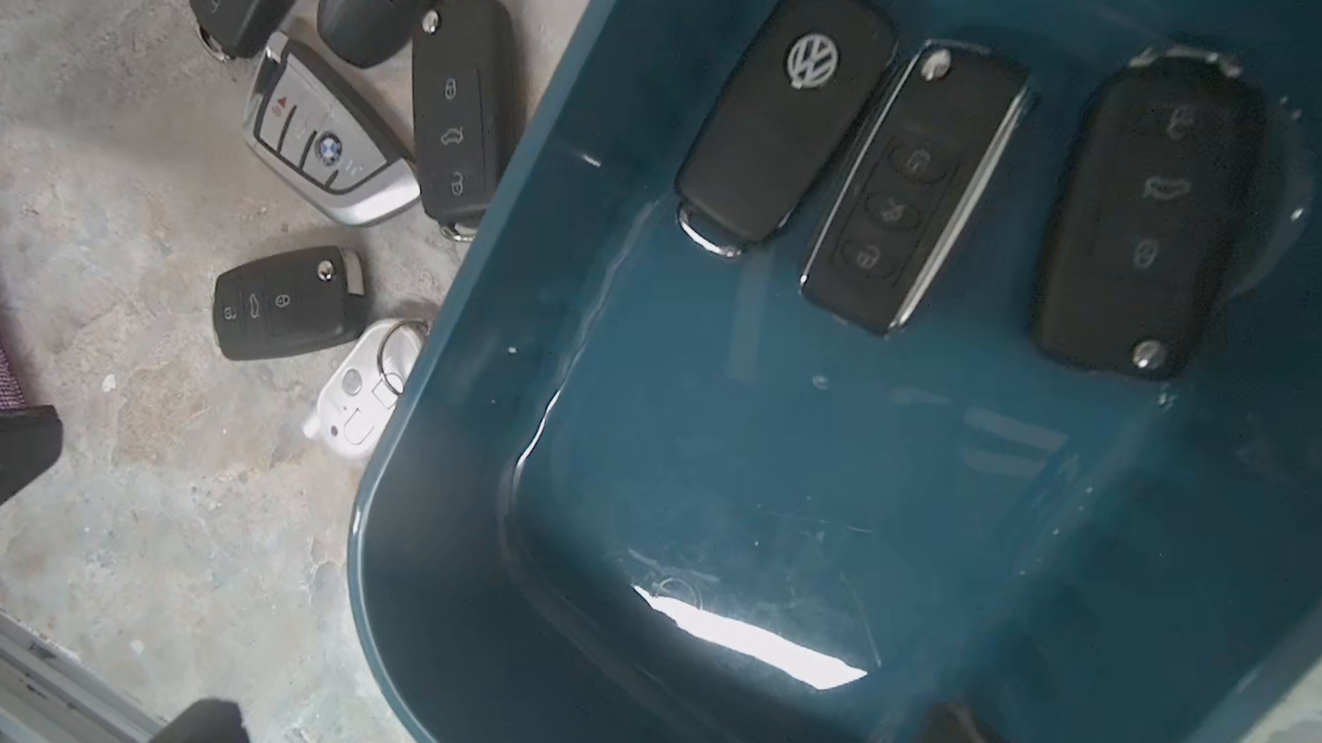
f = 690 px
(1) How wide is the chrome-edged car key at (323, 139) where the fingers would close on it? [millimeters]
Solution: 42 millimetres.
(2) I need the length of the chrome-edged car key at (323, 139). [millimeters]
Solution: 73 millimetres.
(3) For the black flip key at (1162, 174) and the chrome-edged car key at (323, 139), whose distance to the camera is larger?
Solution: The chrome-edged car key.
